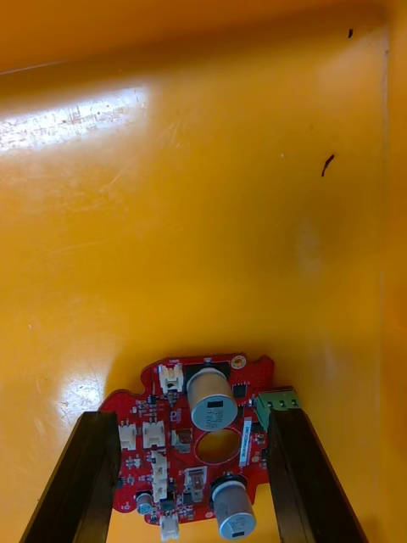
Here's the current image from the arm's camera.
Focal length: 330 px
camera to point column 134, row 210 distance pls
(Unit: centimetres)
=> Looks like 11 cm.
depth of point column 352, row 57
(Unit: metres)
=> Roughly 0.10 m.
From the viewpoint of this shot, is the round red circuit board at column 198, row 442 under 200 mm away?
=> Yes.
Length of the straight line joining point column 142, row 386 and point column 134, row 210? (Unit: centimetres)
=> I get 7 cm.
